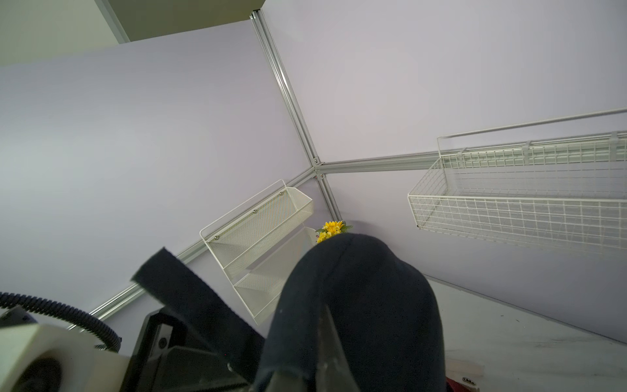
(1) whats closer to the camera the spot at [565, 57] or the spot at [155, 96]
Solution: the spot at [565, 57]
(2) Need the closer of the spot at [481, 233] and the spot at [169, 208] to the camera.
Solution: the spot at [481, 233]
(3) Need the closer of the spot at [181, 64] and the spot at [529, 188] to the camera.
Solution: the spot at [529, 188]
